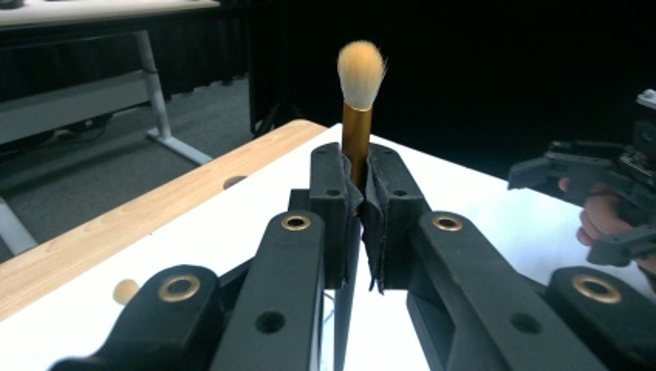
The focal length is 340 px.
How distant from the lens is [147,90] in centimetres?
163.6

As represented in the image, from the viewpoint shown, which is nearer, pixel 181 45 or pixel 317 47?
pixel 317 47

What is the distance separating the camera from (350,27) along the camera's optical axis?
1160 mm

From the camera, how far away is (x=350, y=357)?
0.285 m

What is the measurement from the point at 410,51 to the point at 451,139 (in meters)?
0.298

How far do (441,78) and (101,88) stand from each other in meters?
1.438

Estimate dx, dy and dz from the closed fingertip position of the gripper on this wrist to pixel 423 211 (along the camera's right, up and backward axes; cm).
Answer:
(1.4, -0.4, 2.8)

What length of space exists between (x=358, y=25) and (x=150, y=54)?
986 mm

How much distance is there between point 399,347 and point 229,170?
364 millimetres

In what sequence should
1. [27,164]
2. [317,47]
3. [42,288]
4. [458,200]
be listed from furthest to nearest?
[27,164]
[317,47]
[458,200]
[42,288]

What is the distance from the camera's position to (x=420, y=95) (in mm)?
1052

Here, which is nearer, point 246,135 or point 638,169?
point 638,169

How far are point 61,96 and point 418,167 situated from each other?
154.2 cm

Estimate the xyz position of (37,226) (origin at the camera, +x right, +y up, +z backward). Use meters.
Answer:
(-1.106, -0.155, -1.269)

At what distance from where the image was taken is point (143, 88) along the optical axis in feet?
5.358

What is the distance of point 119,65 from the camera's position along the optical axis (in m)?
1.862

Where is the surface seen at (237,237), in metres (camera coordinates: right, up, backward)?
(-0.106, -0.060, -0.393)

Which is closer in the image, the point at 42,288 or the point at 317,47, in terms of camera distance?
the point at 42,288

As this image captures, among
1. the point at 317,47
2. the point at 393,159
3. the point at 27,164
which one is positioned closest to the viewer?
the point at 393,159

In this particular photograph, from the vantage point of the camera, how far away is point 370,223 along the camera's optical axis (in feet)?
0.311

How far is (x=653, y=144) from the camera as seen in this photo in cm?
26.3

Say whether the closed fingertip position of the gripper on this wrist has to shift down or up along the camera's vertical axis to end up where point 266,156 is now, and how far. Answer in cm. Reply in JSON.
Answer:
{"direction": "up", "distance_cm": 5.1}

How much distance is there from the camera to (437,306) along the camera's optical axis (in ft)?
0.257

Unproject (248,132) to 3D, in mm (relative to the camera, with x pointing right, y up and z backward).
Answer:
(-472, 318, -1991)

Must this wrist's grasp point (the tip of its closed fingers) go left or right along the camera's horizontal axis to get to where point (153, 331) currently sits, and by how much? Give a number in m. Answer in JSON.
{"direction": "left", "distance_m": 0.035}

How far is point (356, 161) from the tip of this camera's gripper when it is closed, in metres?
0.010

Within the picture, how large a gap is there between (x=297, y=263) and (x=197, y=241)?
354 mm
